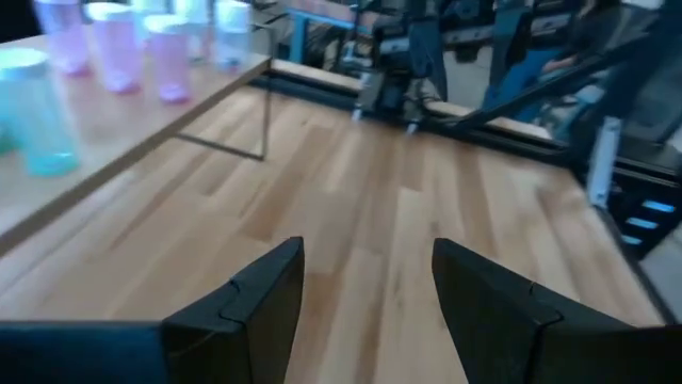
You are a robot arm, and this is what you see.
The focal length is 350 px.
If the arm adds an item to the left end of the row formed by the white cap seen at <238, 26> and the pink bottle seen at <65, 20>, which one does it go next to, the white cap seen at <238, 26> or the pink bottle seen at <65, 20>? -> the pink bottle
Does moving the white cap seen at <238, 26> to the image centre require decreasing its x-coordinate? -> no
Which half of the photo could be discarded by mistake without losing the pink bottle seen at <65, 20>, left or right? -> right
